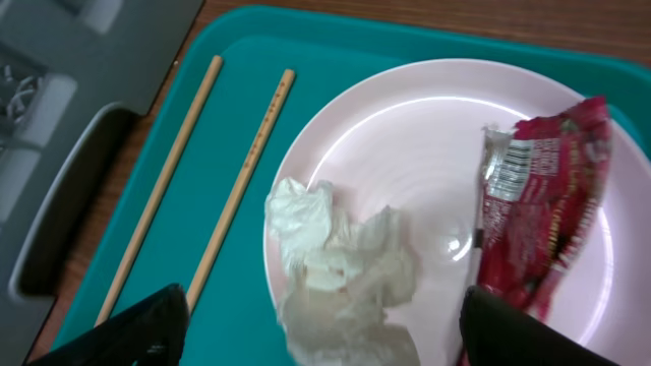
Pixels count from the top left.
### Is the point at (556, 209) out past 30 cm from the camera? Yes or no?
no

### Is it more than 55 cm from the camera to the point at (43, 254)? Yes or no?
no

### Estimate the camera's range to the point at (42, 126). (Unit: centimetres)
21.3 cm

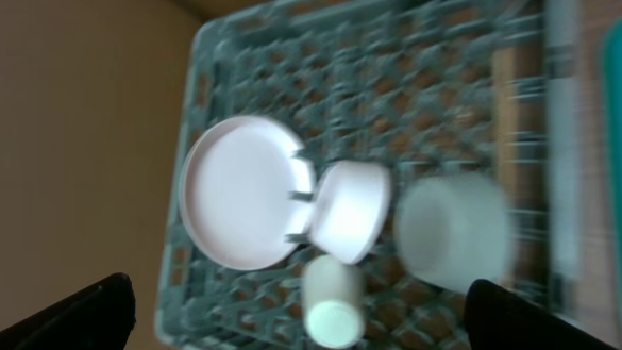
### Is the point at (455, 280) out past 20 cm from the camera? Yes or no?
yes

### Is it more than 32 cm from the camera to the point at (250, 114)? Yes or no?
yes

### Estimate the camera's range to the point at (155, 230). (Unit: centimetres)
59.7 cm

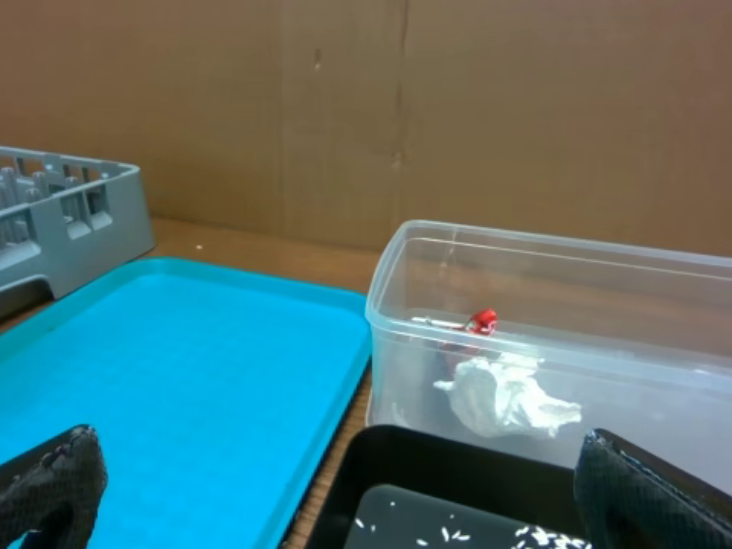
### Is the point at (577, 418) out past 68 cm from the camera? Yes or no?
no

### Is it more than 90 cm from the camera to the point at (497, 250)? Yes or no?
no

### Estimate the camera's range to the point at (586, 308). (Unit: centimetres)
45.6 cm

